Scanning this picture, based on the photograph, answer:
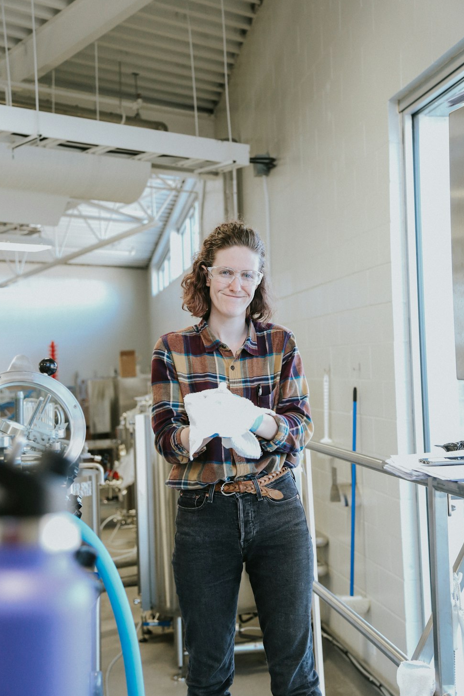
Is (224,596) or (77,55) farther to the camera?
(77,55)

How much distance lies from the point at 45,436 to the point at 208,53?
3779 mm

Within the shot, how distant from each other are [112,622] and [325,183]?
242 cm

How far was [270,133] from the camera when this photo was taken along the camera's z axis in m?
3.64

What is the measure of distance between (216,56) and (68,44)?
4.50 feet

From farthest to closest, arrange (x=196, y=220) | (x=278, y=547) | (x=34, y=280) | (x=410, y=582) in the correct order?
(x=34, y=280)
(x=196, y=220)
(x=410, y=582)
(x=278, y=547)

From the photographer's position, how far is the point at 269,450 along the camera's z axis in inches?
44.9

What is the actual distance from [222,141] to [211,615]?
3131 millimetres

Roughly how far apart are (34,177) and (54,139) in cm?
35

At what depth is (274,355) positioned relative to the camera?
122cm

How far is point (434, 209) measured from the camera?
2.18 metres

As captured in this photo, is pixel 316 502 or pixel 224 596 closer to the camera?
pixel 224 596

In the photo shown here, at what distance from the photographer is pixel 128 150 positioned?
3.49 m

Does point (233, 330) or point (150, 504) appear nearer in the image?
point (233, 330)

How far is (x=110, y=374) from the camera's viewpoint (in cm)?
1159

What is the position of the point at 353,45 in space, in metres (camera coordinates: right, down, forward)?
(0.51, -1.27, 2.43)

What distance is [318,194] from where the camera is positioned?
2.91m

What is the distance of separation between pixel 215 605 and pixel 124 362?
744cm

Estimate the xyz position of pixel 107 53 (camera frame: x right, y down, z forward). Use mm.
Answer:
(-925, -2182, 4306)

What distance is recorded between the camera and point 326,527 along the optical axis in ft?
9.69

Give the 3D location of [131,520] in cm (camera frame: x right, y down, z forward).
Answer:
(-80, 138, 466)

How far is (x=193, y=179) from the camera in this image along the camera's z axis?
646 cm

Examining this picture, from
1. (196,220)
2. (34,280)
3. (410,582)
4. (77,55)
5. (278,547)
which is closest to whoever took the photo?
(278,547)
